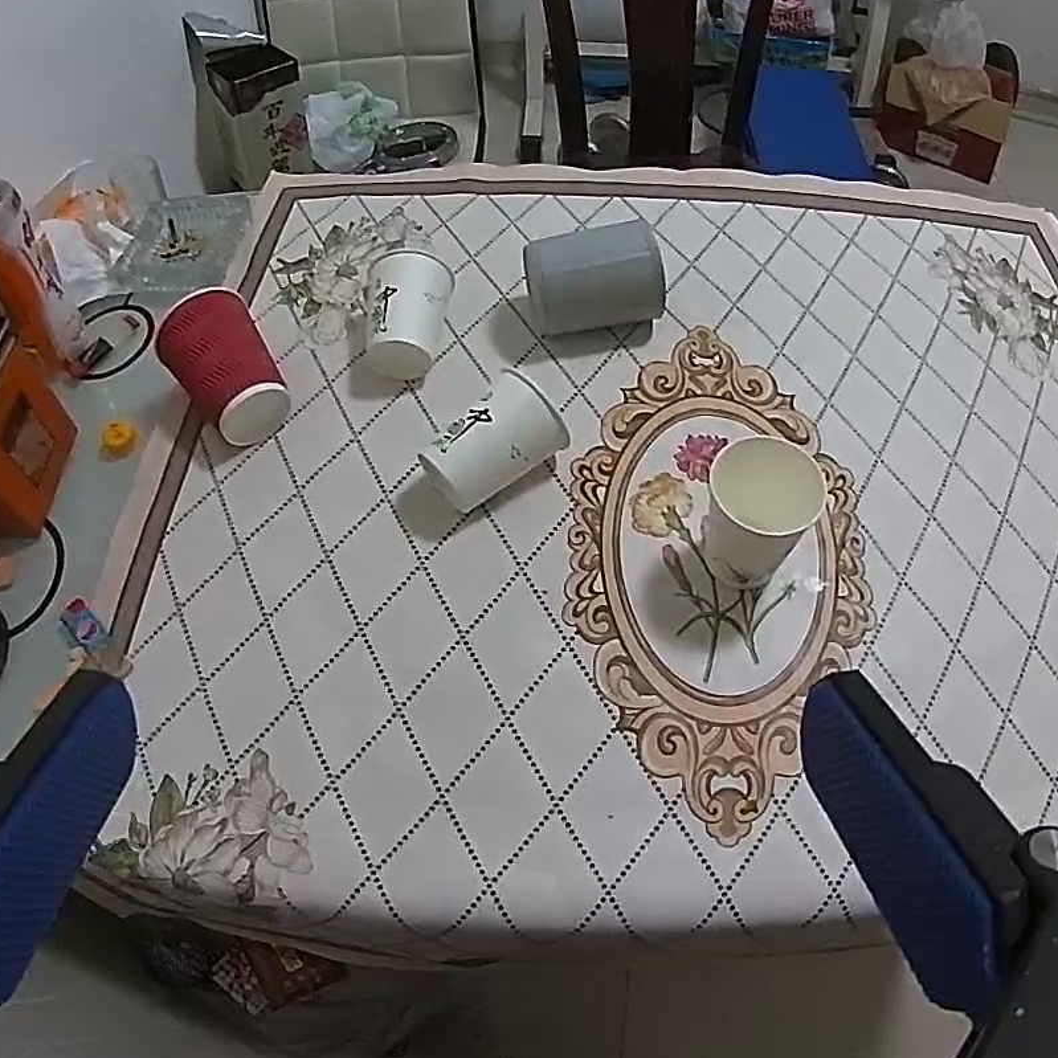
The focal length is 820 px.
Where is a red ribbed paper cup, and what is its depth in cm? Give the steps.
Location: (223, 366)
Endpoints: (186, 394), (265, 343)
Size in the image = sqrt((265 - 186)^2 + (394 - 343)^2) = 94 px
Actual size ≈ 7.3 cm
Distance from the camera = focal length * actual size / size in the image = 820 * 7.3 / 94 = 63.7 cm
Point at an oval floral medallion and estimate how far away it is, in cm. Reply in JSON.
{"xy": [723, 681], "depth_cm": 47.8}
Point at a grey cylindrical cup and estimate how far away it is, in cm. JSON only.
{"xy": [593, 277], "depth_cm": 61.7}
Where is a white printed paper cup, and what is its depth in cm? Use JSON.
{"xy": [491, 442], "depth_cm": 54.3}
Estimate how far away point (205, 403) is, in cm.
60.0
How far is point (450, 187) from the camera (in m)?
0.816
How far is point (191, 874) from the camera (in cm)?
42.7
